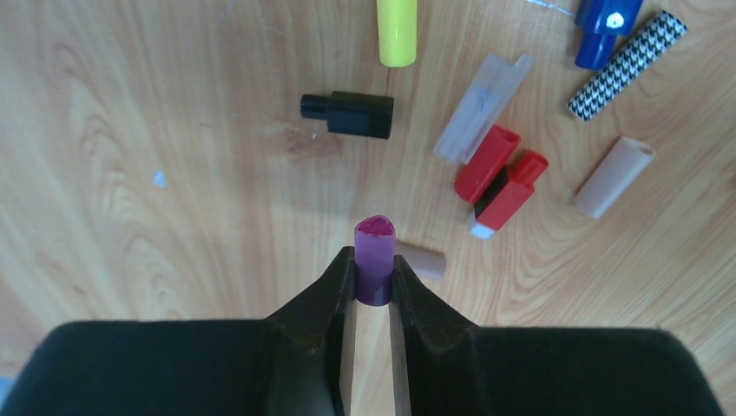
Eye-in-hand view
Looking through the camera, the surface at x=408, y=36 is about 11.9 cm away.
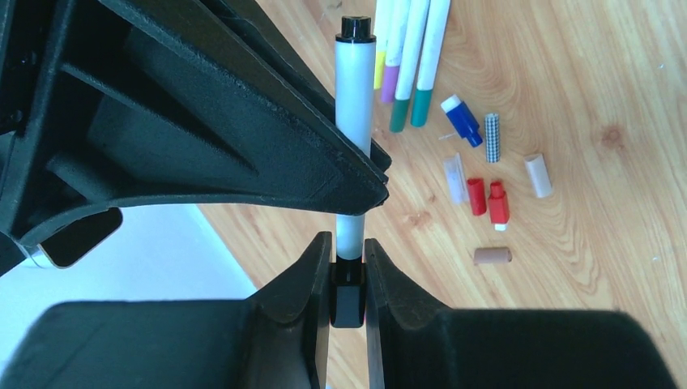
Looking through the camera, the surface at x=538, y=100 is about 23.0 cm away.
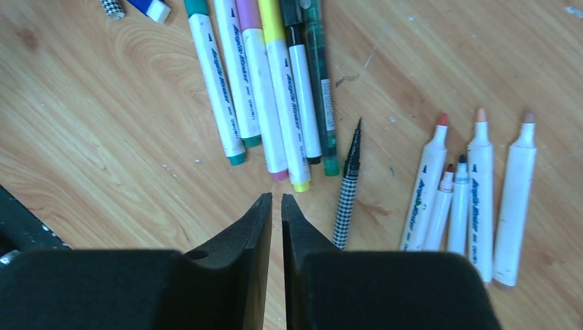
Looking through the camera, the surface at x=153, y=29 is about 18.8 cm away.
